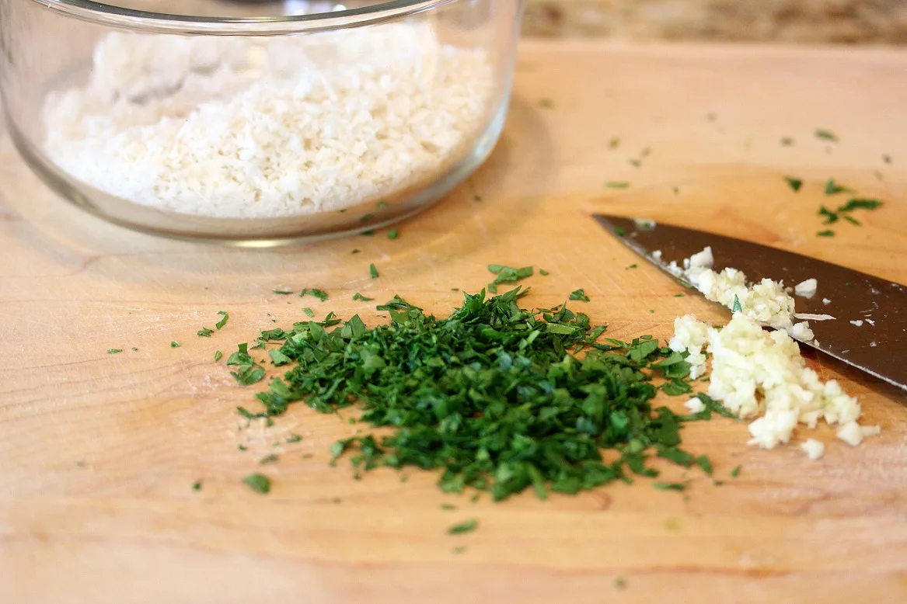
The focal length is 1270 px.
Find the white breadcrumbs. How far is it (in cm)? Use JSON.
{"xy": [269, 120], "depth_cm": 36.9}
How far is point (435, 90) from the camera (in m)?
0.395
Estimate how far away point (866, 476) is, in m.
0.324
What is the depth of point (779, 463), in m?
0.326
